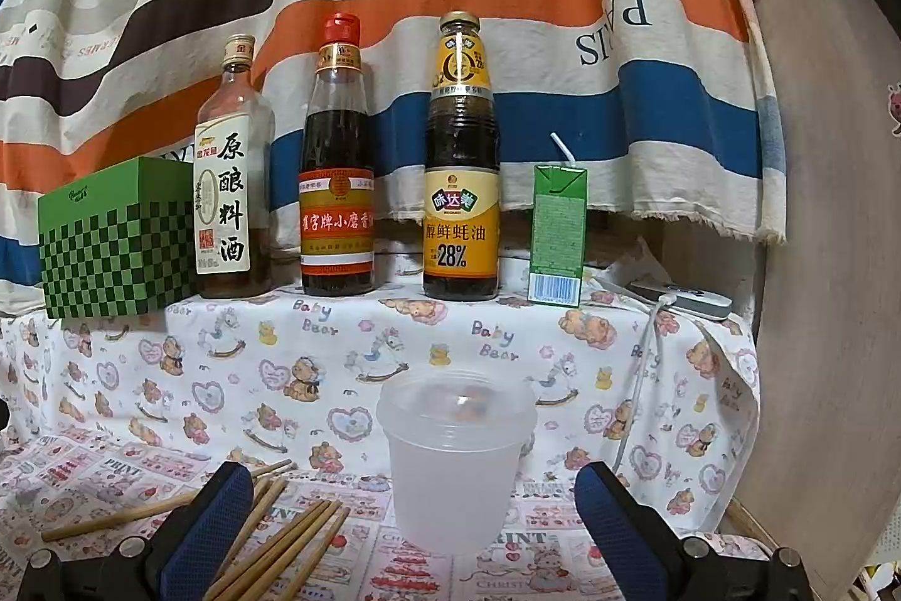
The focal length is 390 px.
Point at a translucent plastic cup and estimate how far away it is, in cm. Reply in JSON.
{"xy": [458, 429], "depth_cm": 19.4}
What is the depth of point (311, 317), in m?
0.280
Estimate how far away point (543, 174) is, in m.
0.255
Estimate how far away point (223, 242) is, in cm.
29.4
